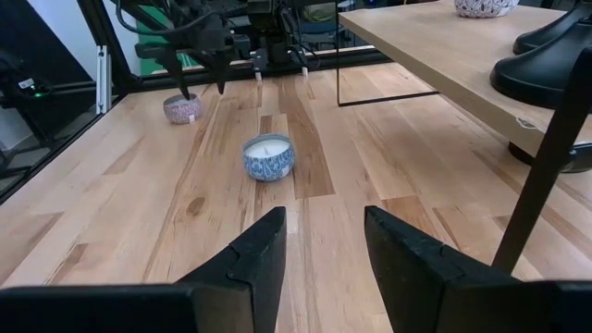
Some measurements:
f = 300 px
Question: Along the approach axis only, how far from the fingertips to the blue patterned cup at x=268, y=151?
Answer: 0.24 metres

Question: Lateral offset, tool tip to the blue patterned cup at x=268, y=151?
Answer: Left by 0.05 metres

